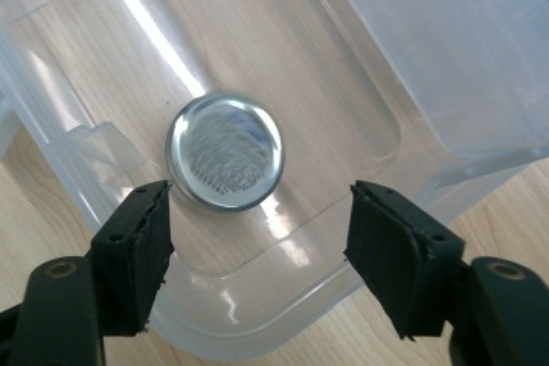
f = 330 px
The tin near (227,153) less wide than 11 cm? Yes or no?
Yes.
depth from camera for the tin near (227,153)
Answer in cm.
It's about 20.1 cm away.
